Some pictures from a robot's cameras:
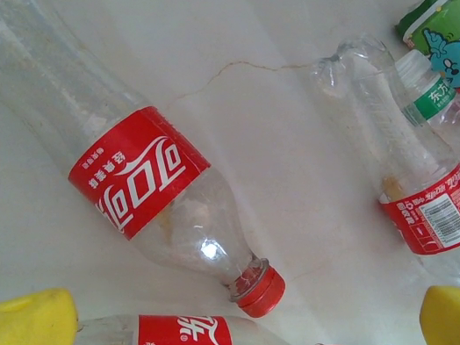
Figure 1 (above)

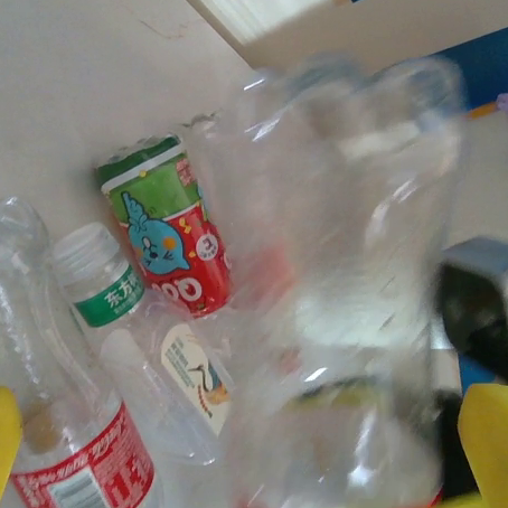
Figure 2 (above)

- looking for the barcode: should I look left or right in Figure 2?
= left
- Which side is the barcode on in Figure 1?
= right
